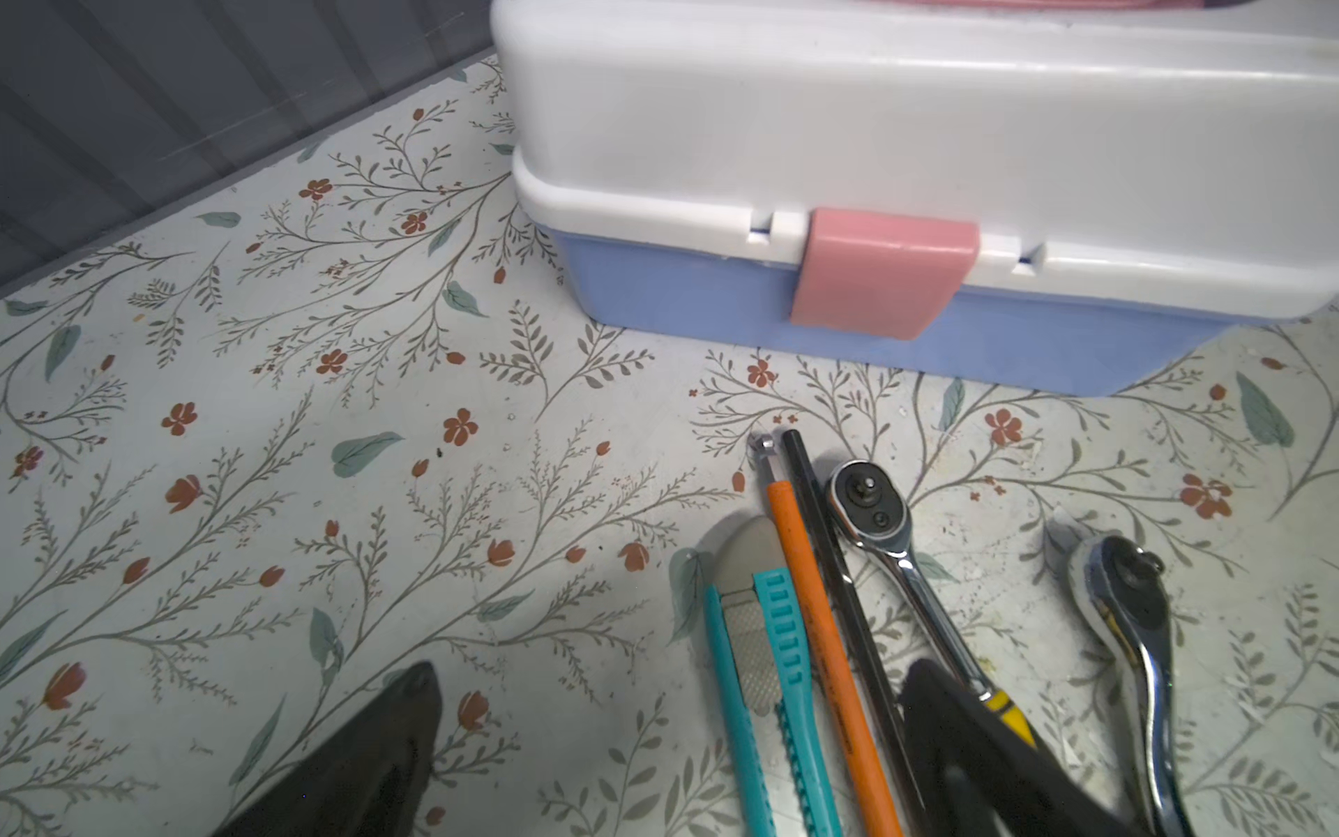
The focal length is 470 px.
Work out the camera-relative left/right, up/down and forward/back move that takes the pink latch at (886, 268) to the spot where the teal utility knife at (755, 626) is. Left: 38 mm / down: 112 mm / forward: 17 mm
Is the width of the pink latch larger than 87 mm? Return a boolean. False
